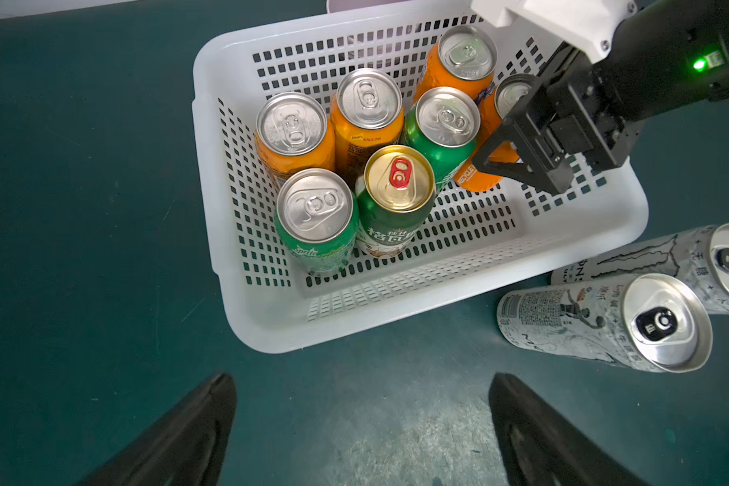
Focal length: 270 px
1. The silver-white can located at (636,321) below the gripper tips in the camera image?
No.
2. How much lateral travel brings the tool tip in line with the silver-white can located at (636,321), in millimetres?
Probably 165 mm right.
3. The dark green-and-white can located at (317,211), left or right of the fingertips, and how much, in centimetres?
Roughly 3.3 cm left.
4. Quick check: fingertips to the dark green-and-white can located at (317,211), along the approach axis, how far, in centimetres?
Around 11.8 cm to go.
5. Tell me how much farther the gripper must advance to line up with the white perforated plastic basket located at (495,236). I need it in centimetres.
About 22.2 cm along the axis.
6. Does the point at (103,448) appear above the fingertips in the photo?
No.
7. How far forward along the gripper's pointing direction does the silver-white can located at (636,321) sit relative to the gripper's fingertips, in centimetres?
The silver-white can located at (636,321) is 6.2 cm ahead.
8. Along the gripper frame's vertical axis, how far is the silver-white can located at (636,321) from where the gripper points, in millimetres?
For the arm to point straight at the silver-white can located at (636,321), its up/down shift in the gripper's own frame is 30 mm down.
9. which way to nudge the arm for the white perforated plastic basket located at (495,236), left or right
Going by the photo, right.
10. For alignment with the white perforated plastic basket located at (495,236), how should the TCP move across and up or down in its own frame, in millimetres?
The sideways and vertical offset from the gripper's axis to the white perforated plastic basket located at (495,236) is 155 mm right and 58 mm down.
